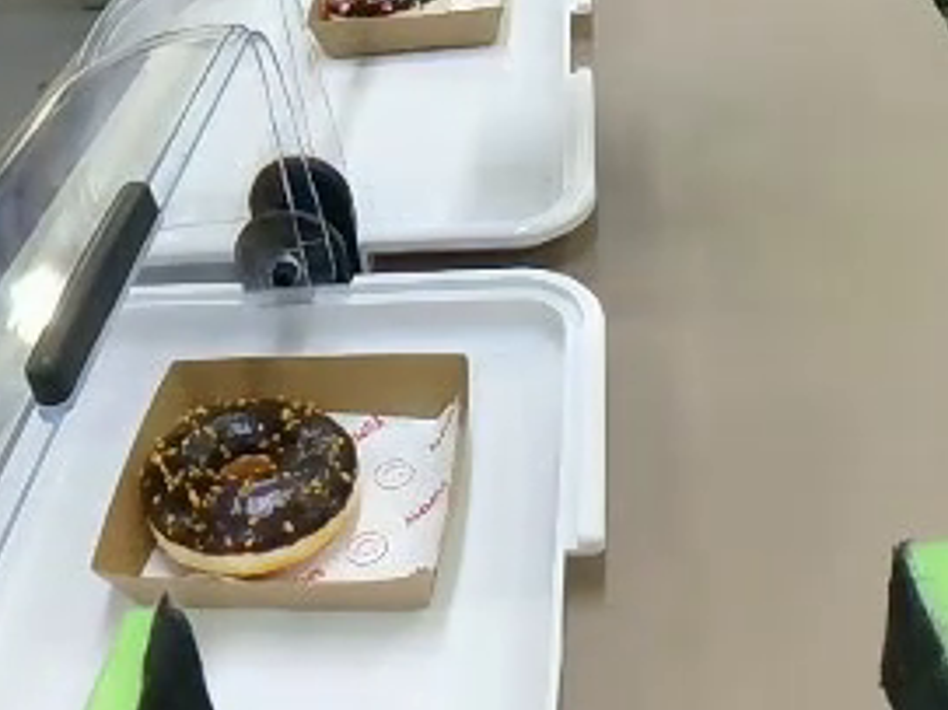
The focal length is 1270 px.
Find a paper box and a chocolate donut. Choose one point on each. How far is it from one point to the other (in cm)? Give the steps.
Paper box: pixel (411, 389), depth ~ 57.1 cm
Chocolate donut: pixel (246, 484), depth ~ 51.9 cm
Difference in the image plane ~ 7.6 cm
Depth difference = 57.1 - 51.9 = 5.2 cm
Total distance = sqrt(difference in the image plane**2 + depth difference**2) = sqrt(7.6**2 + 5.2**2) = 9.2 cm
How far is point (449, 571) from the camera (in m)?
0.497
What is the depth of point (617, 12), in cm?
91.4
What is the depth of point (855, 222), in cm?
66.6
